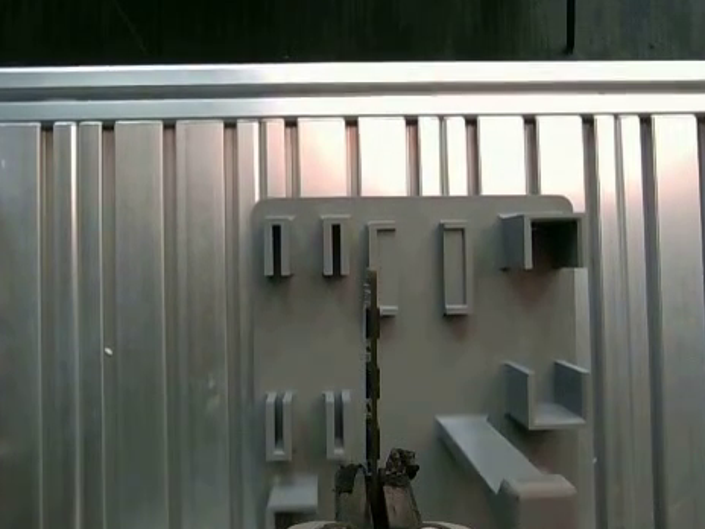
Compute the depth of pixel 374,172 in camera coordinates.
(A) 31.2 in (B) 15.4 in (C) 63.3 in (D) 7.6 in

B

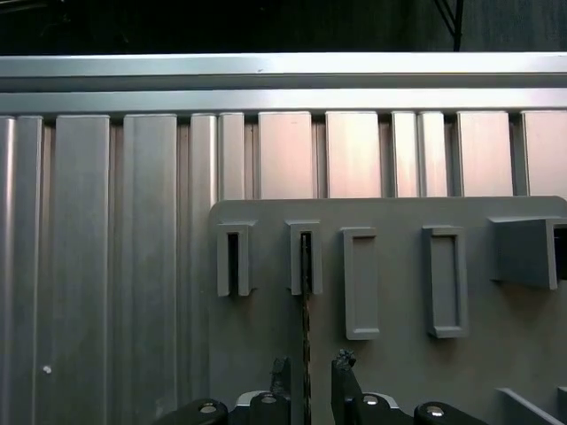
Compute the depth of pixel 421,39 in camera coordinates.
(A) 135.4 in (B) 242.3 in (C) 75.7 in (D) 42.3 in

D

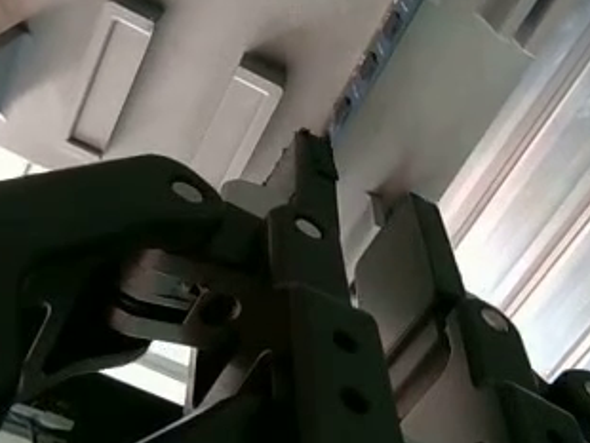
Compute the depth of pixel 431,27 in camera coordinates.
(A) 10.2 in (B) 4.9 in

A

